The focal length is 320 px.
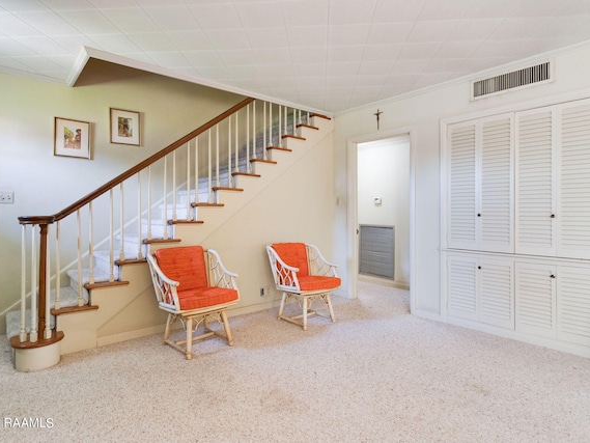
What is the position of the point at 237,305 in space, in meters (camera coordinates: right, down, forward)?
(-0.65, 0.96, 3.71)

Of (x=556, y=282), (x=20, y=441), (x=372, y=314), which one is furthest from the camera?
(x=372, y=314)

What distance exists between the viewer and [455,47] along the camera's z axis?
2.63 meters

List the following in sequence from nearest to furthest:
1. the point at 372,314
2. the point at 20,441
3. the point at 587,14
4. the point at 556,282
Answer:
the point at 20,441 → the point at 587,14 → the point at 556,282 → the point at 372,314

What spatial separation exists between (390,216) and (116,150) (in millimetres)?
4017

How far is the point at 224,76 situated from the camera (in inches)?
127

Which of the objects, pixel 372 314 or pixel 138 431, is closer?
pixel 138 431

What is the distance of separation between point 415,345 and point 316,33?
2658 mm

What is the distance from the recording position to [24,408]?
1.89 metres

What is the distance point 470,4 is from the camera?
2.08 m

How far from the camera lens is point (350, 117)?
14.2 feet

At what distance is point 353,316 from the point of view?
142 inches

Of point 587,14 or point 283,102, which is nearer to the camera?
point 587,14

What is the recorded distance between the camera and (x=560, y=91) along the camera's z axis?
2.71m

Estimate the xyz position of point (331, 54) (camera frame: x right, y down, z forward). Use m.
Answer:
(0.31, -1.42, 2.76)

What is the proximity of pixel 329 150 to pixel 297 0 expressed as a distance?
2.59 m

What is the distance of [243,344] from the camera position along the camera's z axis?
111 inches

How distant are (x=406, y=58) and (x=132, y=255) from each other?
10.3 ft

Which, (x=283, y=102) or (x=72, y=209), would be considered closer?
(x=72, y=209)

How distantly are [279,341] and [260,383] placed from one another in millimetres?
721

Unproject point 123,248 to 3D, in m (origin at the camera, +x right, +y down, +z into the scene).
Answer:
(-1.63, 0.26, 3.07)

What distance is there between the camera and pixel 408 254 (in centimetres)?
505

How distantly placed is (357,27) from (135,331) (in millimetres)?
3132
